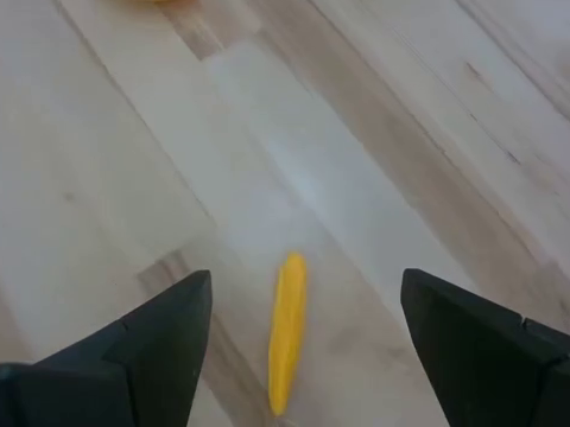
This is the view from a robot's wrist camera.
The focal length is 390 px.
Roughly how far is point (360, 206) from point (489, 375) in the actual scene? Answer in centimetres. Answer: My estimate is 13.2 cm.
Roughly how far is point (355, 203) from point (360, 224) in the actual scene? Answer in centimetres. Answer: My estimate is 1.1 cm.
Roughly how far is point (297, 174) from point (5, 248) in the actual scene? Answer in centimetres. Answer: My estimate is 14.2 cm.
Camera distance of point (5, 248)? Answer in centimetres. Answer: Roughly 17.1 cm from the viewpoint.
